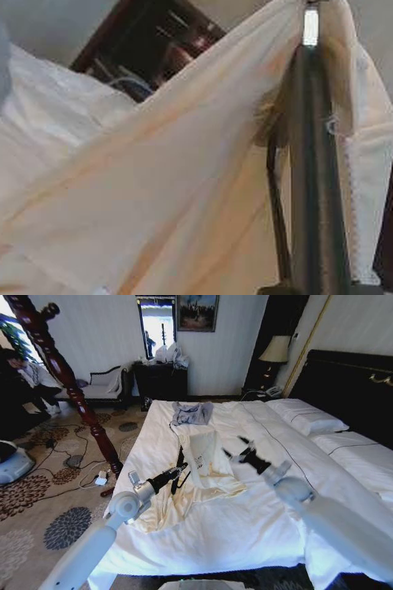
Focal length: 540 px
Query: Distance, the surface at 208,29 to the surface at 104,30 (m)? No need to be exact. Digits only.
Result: 1.3
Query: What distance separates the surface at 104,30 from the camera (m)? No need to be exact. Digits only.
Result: 3.8
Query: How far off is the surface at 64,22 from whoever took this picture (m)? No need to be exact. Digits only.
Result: 3.8
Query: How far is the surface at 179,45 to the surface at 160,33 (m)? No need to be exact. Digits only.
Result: 1.2
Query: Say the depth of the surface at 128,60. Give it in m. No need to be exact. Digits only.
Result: 3.9
